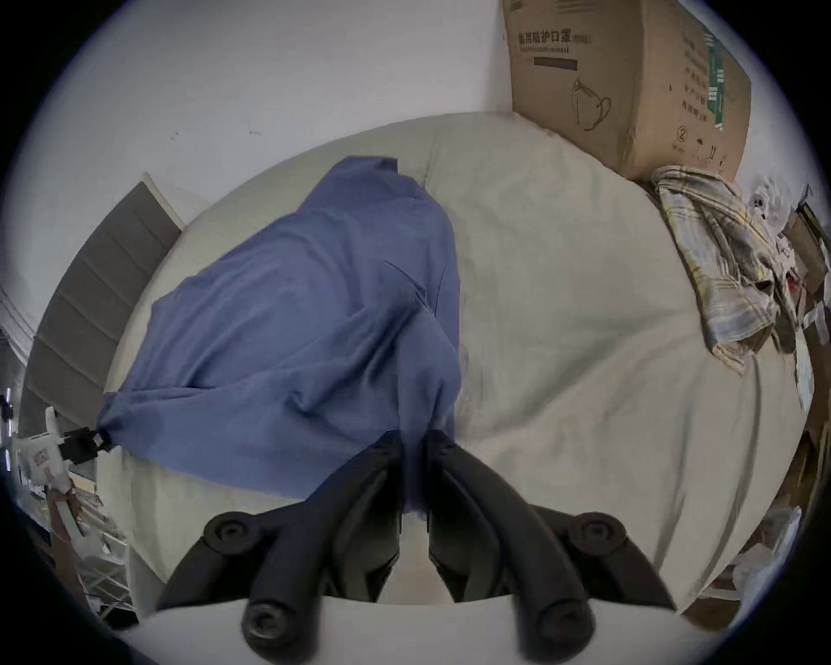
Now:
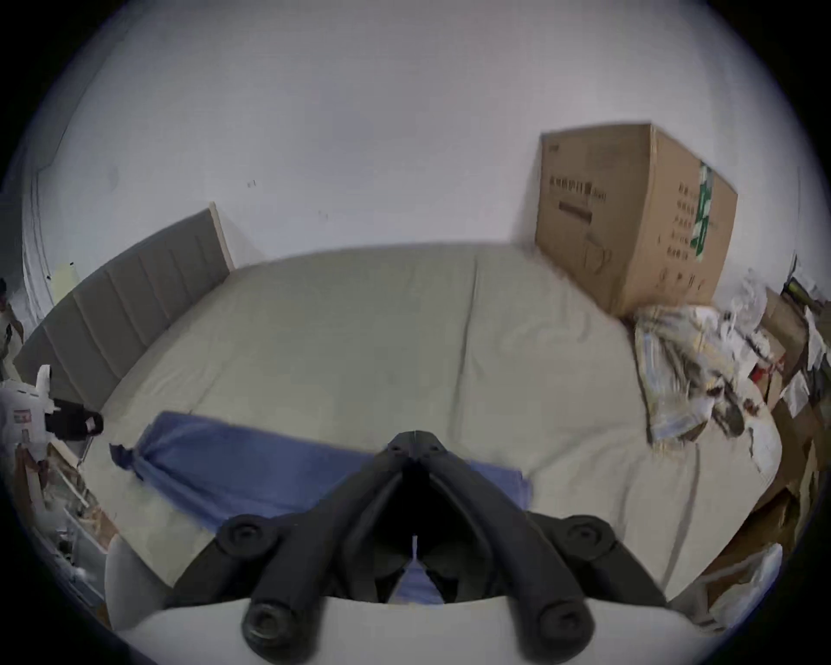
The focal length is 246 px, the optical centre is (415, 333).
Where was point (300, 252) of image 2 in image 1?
[244, 180]
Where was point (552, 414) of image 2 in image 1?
[566, 294]
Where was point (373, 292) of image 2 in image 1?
[310, 187]
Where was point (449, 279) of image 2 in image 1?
[404, 150]
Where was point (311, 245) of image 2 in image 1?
[253, 169]
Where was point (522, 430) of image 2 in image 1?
[520, 325]
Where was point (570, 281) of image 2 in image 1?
[563, 140]
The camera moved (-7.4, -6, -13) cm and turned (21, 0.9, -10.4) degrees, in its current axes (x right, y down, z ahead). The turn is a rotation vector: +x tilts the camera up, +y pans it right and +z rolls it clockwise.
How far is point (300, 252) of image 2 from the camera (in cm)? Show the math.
Match in image 1: (244, 180)
Lens distortion: too large to triangulate
Estimated depth ~ 102.4 cm
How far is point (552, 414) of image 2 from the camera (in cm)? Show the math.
Match in image 1: (566, 294)
Lens distortion: too large to triangulate
Estimated depth ~ 31.7 cm
